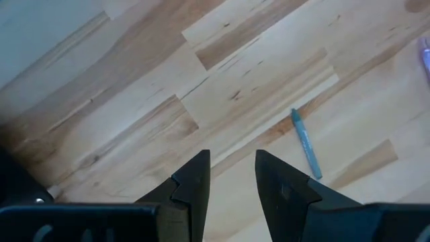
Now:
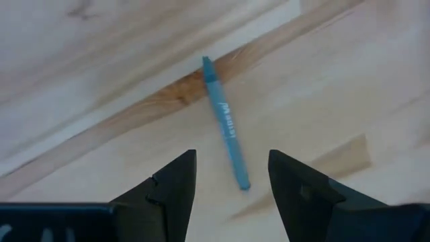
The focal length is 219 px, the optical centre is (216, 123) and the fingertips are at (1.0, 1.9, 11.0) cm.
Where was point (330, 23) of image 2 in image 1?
[356, 81]
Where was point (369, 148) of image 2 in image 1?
[393, 148]
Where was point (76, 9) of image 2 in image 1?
[233, 96]
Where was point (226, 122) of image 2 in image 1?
[307, 140]
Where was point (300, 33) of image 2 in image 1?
[340, 89]
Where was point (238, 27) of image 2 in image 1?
[308, 91]
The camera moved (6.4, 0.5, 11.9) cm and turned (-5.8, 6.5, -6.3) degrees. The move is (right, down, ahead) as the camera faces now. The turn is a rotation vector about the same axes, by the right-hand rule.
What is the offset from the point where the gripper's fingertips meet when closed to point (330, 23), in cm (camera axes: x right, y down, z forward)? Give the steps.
In image 1: (356, 81)
Lens distortion: small
Corrected for the turn = (356, 81) rotated by (5.8, -6.5, 6.3) degrees = (330, 75)
Shift in y = 75 - 23 = 52 px
Pixels from centre = 75 - 123 = -48 px
Depth = (focal length × move down - pixels from centre × move ahead) / shift = (219 × 0.5 - (-48) × 11.9) / 52 = (109.5 - (-571.2)) / 52 = 680.7 / 52 = 13.1 cm
Right of the camera = (x - centre x) × depth / focal length = (330 - 216) × 13.1 / 219 = 6.8 cm
Down from the camera = (y - centre y) × depth / focal length = (23 - 123) × 13.1 / 219 = -6.0 cm
Offset = (right, down, depth) - fingertips = (6.8, -6.0, 13.1) - (1.0, 1.9, 11.0) = (5.8, -7.9, 2.1) cm
Between the fingers? no
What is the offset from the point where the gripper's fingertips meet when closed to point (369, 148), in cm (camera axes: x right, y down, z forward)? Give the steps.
In image 1: (393, 148)
Lens distortion: small, but there's too little parallax to triangulate reliably
Estimated depth ≈ 16.3 cm
Right of the camera = (x - centre x) × depth / focal length = (369 - 216) × 16.3 / 219 = 11.4 cm
Down from the camera = (y - centre y) × depth / focal length = (148 - 123) × 16.3 / 219 = 1.9 cm
Offset = (right, down, depth) - fingertips = (11.4, 1.9, 16.3) - (1.0, 1.9, 11.0) = (10.4, 0.0, 5.3) cm
Between the fingers? no
